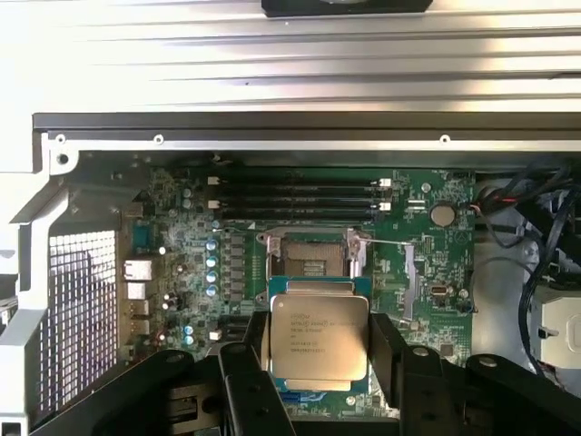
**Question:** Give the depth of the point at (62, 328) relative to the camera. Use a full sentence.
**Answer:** From where the picture was taken, the point at (62, 328) is about 0.219 metres away.

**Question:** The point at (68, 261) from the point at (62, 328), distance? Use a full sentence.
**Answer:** Between the point at (68, 261) and the point at (62, 328), the distance is 0.042 metres.

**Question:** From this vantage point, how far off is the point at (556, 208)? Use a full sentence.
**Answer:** The estimated depth of the point at (556, 208) from the camera is 0.310 metres.

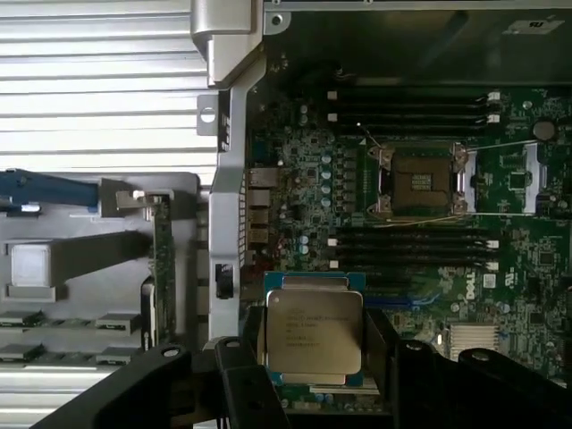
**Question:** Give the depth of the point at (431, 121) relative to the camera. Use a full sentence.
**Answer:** From where the picture was taken, the point at (431, 121) is about 0.338 metres away.

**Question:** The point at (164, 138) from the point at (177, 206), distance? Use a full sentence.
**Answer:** Between the point at (164, 138) and the point at (177, 206), the distance is 0.074 metres.

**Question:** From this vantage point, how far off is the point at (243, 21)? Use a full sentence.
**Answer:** The estimated depth of the point at (243, 21) from the camera is 0.193 metres.

